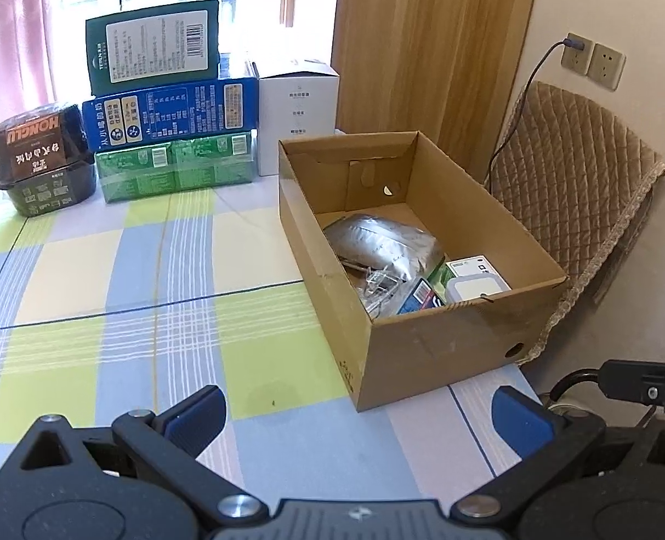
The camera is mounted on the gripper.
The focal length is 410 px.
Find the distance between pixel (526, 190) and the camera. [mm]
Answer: That's 885 millimetres.
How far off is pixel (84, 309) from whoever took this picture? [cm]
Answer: Depth: 47.2 centimetres.
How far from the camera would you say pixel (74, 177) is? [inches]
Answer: Approximately 23.8 inches.
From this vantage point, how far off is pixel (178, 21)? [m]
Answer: 0.491 metres.
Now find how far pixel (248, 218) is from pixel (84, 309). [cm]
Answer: About 28.8 centimetres, straight-line.
